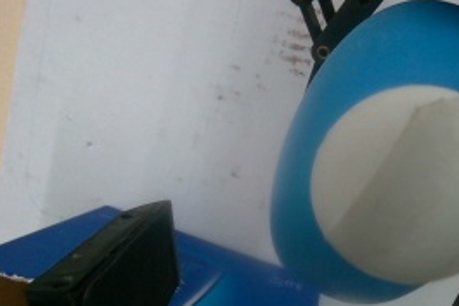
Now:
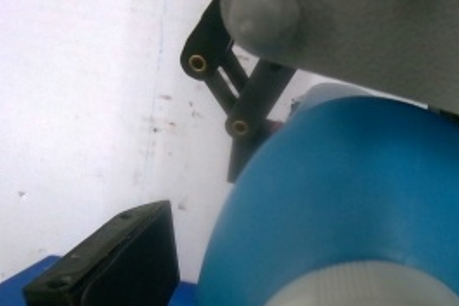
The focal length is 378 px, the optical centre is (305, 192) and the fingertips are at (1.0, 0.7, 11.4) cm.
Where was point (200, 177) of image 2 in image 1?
[257, 146]
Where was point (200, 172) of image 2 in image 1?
[256, 142]
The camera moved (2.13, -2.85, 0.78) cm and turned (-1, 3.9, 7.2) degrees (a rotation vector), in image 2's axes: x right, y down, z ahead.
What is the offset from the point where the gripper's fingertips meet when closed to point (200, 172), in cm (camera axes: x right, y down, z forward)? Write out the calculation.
Match in image 1: (256, 142)
Lens distortion: small
With the camera's turn undone = (256, 142) rotated by (1, -3.9, -7.2) degrees = (223, 143)
Parallax in y = 143 - 172 = -29 px
Pixels from centre = 143 - 192 = -49 px
Depth = (focal length * move down - pixels from centre * move ahead) / parallax = (378 * (-2.85) - (-49) * 0.78) / (-29) = (-1077.3 - (-38.22)) / (-29) = -1039.08 / (-29) = 35.8 cm
Right of the camera = (x - centre x) * depth / focal length = (200 - 305) * 35.8 / 378 = -9.9 cm
Down from the camera = (y - centre y) * depth / focal length = (172 - 192) * 35.8 / 378 = -1.9 cm
Offset = (right, down, depth) - fingertips = (-9.9, -1.9, 35.8) - (1.0, 0.7, 11.4) = (-10.9, -2.6, 24.4) cm
Is that point where the fingertips would close? no
